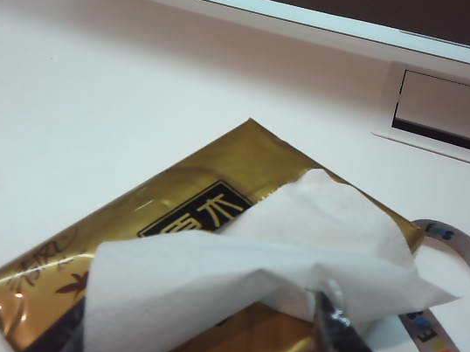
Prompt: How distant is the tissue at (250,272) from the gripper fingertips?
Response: 1.5 cm.

